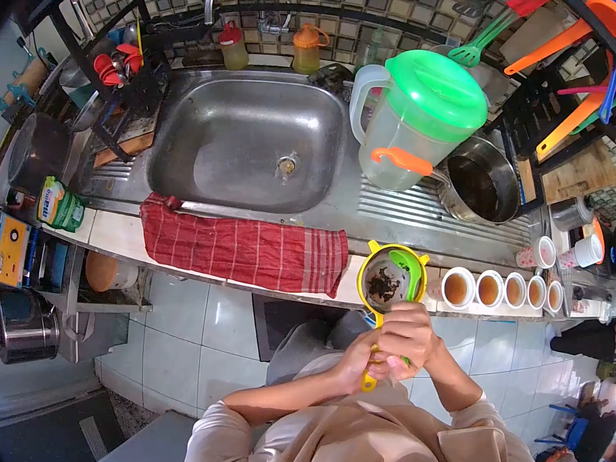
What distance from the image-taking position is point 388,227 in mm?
496

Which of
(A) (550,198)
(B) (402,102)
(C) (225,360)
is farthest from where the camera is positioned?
(C) (225,360)

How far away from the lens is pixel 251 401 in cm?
31.5

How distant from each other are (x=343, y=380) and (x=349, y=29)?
710 mm

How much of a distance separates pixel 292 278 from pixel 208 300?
103.1 centimetres

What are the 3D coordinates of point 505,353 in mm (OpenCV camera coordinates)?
(1324, 828, 1211)

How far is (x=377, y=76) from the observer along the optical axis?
0.940 feet

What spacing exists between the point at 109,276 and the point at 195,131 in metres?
0.808

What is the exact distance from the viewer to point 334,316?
1.157 m

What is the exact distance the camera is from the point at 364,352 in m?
0.290

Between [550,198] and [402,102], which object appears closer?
[402,102]

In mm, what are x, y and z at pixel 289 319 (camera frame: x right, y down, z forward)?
(-100, 438, 1229)

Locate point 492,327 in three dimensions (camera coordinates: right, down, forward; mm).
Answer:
(1190, 621, 1272)

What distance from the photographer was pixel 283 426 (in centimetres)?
22.3

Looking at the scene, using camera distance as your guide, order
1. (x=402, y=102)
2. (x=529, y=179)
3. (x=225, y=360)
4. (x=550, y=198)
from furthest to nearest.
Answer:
(x=225, y=360) > (x=529, y=179) > (x=550, y=198) > (x=402, y=102)

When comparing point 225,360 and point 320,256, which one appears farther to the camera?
point 225,360

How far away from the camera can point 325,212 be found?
50.2 cm

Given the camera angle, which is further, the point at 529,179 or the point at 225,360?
the point at 225,360

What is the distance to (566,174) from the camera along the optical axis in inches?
12.52

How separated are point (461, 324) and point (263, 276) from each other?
1404 millimetres

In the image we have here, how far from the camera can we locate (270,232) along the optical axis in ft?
1.525

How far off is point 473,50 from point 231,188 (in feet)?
1.947

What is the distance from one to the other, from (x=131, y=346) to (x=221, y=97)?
150.9 centimetres
